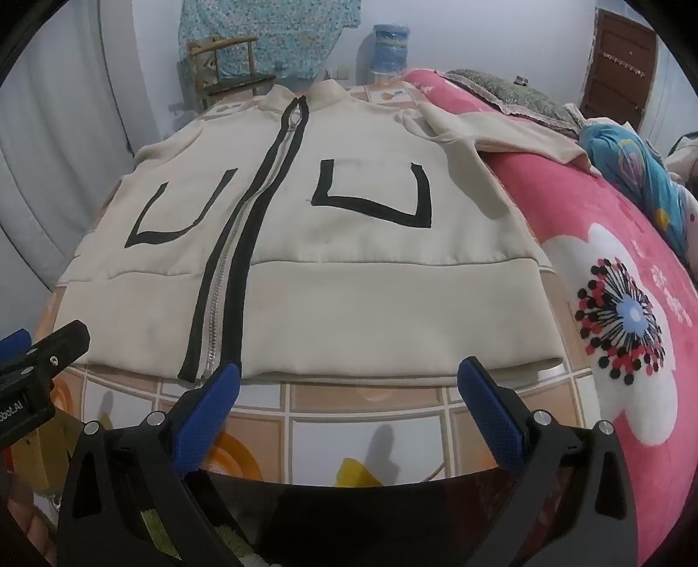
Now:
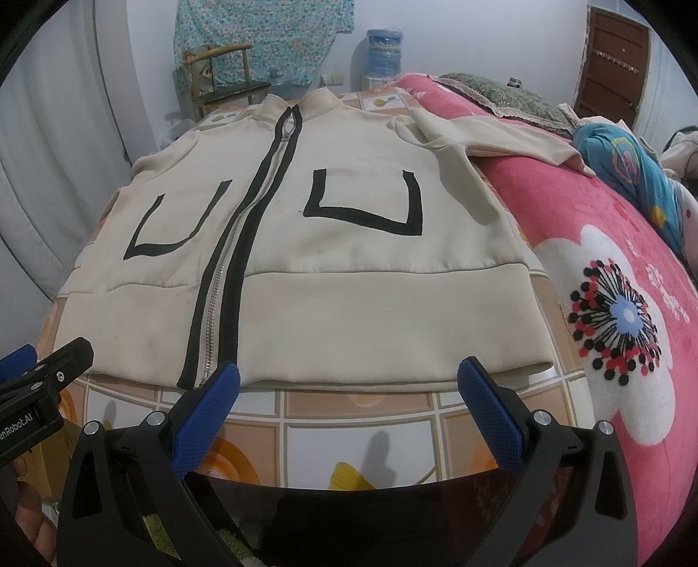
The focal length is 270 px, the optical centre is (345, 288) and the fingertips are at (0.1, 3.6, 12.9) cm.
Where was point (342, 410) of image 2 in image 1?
[349, 404]
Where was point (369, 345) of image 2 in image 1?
[378, 337]
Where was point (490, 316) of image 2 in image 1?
[500, 311]
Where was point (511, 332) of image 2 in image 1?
[522, 327]
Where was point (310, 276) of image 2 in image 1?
[318, 265]
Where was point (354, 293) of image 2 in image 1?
[363, 283]
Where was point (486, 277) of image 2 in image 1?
[496, 272]
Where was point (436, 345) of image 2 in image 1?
[447, 338]
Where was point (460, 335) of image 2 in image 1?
[471, 329]
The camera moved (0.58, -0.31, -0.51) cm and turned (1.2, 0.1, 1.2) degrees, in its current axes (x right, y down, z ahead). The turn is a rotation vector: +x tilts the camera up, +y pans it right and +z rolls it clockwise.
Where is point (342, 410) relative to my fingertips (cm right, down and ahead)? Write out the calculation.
Same point in image 1: (349, 404)
Lens distortion: small
With the camera's turn undone = (349, 404) rotated by (-1.2, -0.1, -1.2) degrees = (351, 411)
Parallax in x = 351 - 342 = 9 px, too small to triangulate
Estimated depth ~ 15.6 cm
Right of the camera ~ -0.2 cm
Down from the camera ~ 7.6 cm
From the fingertips = (right, down, depth) - fingertips = (-0.2, 7.6, 15.6) - (0.1, 3.6, 12.9) = (-0.3, 4.0, 2.7) cm
Between the fingers? no
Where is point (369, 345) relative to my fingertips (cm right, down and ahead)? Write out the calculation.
Same point in image 1: (378, 337)
Lens distortion: small
With the camera's turn undone = (378, 337) rotated by (-1.2, -0.1, -1.2) degrees = (379, 342)
Parallax in x = 379 - 369 = 10 px
Pixels from centre = 379 - 345 = 34 px
Depth = (focal length * move right - pixels from centre * move ahead) / parallax = (270 * 0.58 - 34 * (-0.51)) / 10 = (156.6 - (-17.34)) / 10 = 173.94 / 10 = 17.4 cm
Right of the camera = (x - centre x) * depth / focal length = (369 - 345) * 17.4 / 270 = 1.5 cm
Down from the camera = (y - centre y) * depth / focal length = (345 - 288) * 17.4 / 270 = 3.7 cm
From the fingertips = (right, down, depth) - fingertips = (1.5, 3.7, 17.4) - (0.1, 3.6, 12.9) = (1.4, 0.1, 4.5) cm
Between the fingers? no
